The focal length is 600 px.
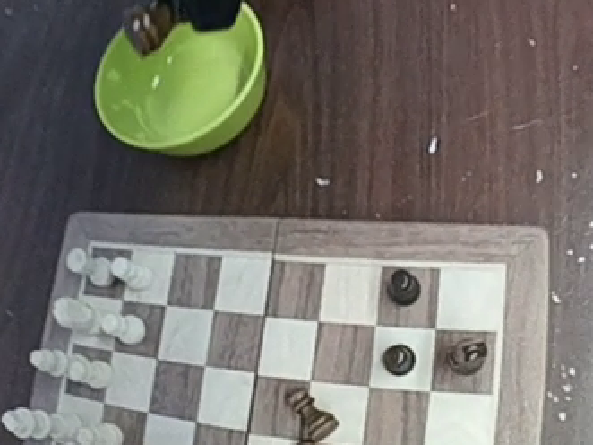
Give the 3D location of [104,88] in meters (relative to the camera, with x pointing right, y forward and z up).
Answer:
(-0.122, 0.365, 0.084)

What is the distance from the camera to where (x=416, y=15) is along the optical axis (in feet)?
1.23

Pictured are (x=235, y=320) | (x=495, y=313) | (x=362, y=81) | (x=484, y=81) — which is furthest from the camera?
(x=362, y=81)

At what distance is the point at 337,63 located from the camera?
0.38 metres

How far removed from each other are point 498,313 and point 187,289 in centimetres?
16.6

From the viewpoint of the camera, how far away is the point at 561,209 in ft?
1.02

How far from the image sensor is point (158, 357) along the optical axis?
1.059ft

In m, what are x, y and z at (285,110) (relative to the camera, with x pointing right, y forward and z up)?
(-0.007, 0.379, 0.071)

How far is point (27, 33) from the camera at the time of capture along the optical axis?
48.3 centimetres

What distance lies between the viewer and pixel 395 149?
1.149 feet

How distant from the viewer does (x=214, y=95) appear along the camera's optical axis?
1.272 feet

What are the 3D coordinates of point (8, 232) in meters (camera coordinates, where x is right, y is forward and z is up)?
(-0.214, 0.415, -0.010)

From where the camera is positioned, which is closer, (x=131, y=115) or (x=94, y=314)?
(x=94, y=314)

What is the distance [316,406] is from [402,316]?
6.1cm

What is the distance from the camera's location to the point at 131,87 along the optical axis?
384 mm

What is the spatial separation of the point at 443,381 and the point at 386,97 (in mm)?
175

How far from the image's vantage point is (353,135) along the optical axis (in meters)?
0.36

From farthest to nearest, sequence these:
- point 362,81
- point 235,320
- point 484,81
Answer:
point 362,81 > point 484,81 > point 235,320

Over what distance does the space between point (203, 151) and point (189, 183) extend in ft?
0.10

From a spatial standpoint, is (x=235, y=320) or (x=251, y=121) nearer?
(x=235, y=320)

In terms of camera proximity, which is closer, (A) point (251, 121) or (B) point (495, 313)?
(B) point (495, 313)

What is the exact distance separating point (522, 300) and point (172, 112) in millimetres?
248

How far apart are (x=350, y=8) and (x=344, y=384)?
0.25 m
